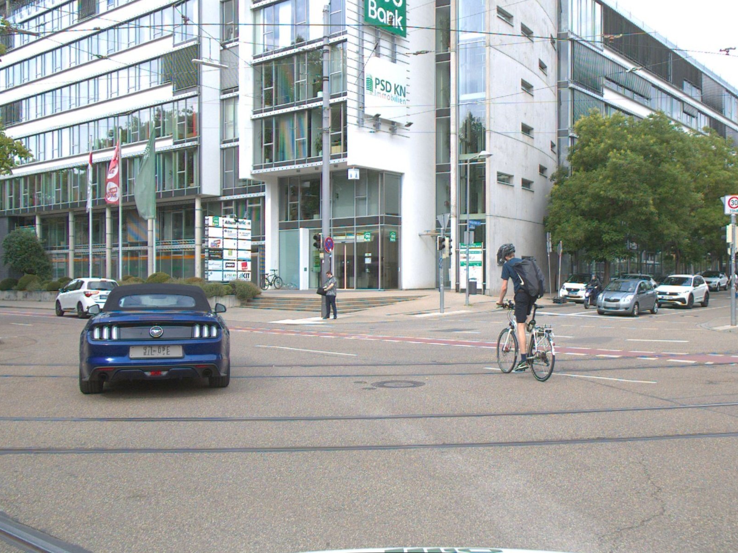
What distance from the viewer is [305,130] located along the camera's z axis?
42514 mm

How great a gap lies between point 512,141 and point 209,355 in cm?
3528

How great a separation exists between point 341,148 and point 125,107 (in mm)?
22319

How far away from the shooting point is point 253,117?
4539cm

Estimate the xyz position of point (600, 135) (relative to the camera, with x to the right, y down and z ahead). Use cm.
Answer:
(1338, -778, 4237)

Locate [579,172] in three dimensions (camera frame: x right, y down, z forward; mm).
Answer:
(11686, -5510, 40880)

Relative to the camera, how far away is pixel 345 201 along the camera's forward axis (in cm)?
4366

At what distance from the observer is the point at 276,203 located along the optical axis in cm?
4687

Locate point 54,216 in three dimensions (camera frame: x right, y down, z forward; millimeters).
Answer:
(-26290, -4796, 63659)

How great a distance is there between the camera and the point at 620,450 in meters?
6.30

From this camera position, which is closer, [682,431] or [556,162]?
[682,431]

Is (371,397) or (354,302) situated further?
(354,302)

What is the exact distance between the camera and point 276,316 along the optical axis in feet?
101

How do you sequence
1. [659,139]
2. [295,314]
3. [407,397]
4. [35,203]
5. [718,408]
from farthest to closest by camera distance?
[35,203] → [659,139] → [295,314] → [407,397] → [718,408]

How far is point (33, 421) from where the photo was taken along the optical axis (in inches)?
313

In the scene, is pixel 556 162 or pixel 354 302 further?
pixel 556 162

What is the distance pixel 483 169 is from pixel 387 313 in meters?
15.2

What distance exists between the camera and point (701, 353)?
14.5 meters

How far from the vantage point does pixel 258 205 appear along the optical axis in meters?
48.4

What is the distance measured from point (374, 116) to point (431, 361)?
2794 cm

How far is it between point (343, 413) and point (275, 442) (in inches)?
62.1

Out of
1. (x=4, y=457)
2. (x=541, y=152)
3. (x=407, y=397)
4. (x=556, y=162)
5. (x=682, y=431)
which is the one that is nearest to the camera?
(x=4, y=457)

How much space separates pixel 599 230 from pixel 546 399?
113ft
